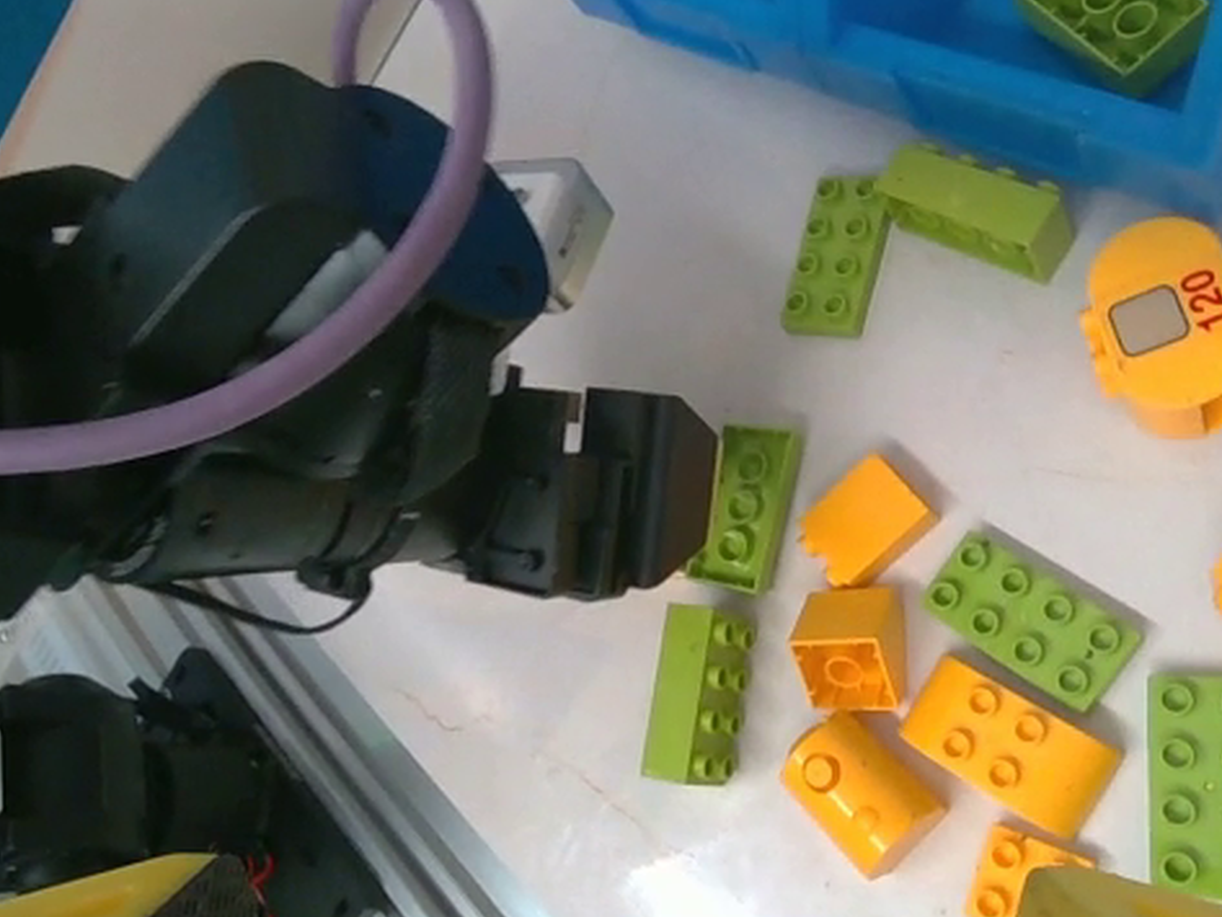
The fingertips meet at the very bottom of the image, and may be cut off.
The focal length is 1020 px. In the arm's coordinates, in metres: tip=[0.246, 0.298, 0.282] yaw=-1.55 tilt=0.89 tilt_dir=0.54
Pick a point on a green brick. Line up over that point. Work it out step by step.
Green brick: pixel (1215, 845)
Going straight down, the gripper lands at: (1072, 852)
Error right in the image ≈ 0.039 m
Error up in the image ≈ 0.002 m
Image right, in the arm's axes = (cos(yaw), sin(yaw)) = (cos(-1.55), sin(-1.55)) = (0.021, -1.000)
Image up, in the arm's axes = (-sin(yaw), cos(yaw)) = (1.000, 0.021)
Move = error right × image right + error up × image up = 0.039 × (0.021, -1.000) + 0.002 × (1.000, 0.021) = (0.003, -0.039) m
Goal = tip + move = (0.246, 0.298) + (0.003, -0.039) = (0.249, 0.259) m
Distance to move = √(0.003² + (-0.039)²) = 0.039 m
Lined up before moving (within 0.02 m)? 0.039 ≥ 0.02, so no
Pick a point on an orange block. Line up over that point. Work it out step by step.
Orange block: pixel (864, 799)
Going straight down, the gripper lands at: (1072, 852)
Error right in the image ≈ -0.057 m
Error up in the image ≈ 0.016 m
Image right, in the arm's axes = (cos(yaw), sin(yaw)) = (cos(-1.55), sin(-1.55)) = (0.021, -1.000)
Image up, in the arm's axes = (-sin(yaw), cos(yaw)) = (1.000, 0.021)
Move = error right × image right + error up × image up = -0.057 × (0.021, -1.000) + 0.016 × (1.000, 0.021) = (0.015, 0.057) m
Goal = tip + move = (0.246, 0.298) + (0.015, 0.057) = (0.261, 0.355) m
Distance to move = √(0.015² + 0.057²) = 0.059 m
Lined up before moving (within 0.02 m)? 0.059 ≥ 0.02, so no
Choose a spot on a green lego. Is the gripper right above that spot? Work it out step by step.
Green lego: pixel (835, 272)
Going straight down, the gripper lands at: (1072, 852)
Error right in the image ≈ -0.061 m
Error up in the image ≈ 0.213 m
Image right, in the arm's axes = (cos(yaw), sin(yaw)) = (cos(-1.55), sin(-1.55)) = (0.021, -1.000)
Image up, in the arm's axes = (-sin(yaw), cos(yaw)) = (1.000, 0.021)
Move = error right × image right + error up × image up = -0.061 × (0.021, -1.000) + 0.213 × (1.000, 0.021) = (0.212, 0.065) m
Goal = tip + move = (0.246, 0.298) + (0.212, 0.065) = (0.458, 0.363) m
Distance to move = √(0.212² + 0.065²) = 0.222 m
Lined up (within 0.02 m)? 0.222 ≥ 0.02, so no
